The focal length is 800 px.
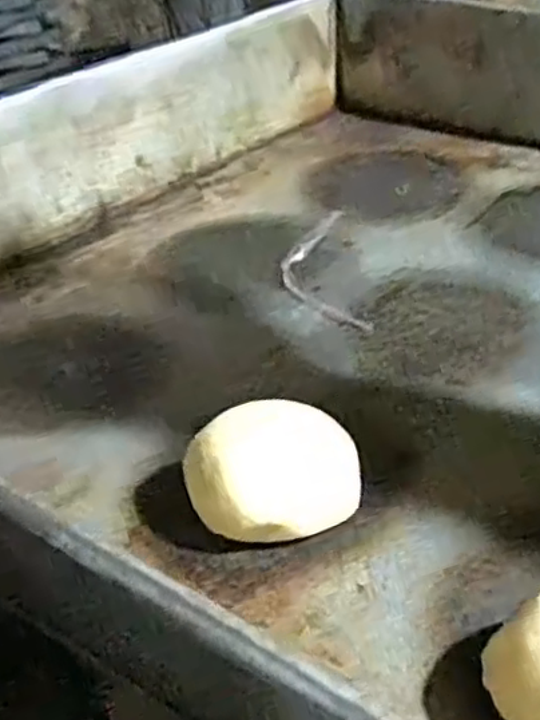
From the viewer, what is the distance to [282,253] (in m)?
0.411

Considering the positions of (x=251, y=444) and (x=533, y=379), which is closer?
(x=251, y=444)

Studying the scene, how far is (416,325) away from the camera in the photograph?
0.344 meters

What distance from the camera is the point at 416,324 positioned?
0.345 metres

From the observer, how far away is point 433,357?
0.320 m

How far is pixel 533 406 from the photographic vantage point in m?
0.286

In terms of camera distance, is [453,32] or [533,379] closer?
[533,379]

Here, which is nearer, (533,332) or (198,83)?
(533,332)

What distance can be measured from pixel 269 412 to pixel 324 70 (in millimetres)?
356

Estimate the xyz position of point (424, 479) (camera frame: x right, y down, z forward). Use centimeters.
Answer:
(5.1, 3.9, 25.8)

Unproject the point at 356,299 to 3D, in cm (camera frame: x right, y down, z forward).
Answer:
(4.0, -2.6, 36.7)

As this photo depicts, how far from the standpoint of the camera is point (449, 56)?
51.5 centimetres

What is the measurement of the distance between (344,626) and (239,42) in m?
0.378

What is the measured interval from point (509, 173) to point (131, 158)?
206mm

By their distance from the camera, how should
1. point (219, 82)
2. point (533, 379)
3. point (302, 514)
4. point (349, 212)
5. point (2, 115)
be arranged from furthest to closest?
point (219, 82)
point (349, 212)
point (2, 115)
point (533, 379)
point (302, 514)

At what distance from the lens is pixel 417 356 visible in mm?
322

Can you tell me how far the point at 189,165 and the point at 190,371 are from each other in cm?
18.9

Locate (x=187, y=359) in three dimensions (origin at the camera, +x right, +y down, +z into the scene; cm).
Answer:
(-3.2, 0.1, 33.9)

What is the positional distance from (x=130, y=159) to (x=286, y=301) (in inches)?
5.37

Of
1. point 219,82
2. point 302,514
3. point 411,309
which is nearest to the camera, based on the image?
point 302,514

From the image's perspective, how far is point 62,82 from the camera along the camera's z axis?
0.415 m

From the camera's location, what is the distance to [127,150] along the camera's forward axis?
0.450 m

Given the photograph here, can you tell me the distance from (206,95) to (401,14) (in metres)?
0.137
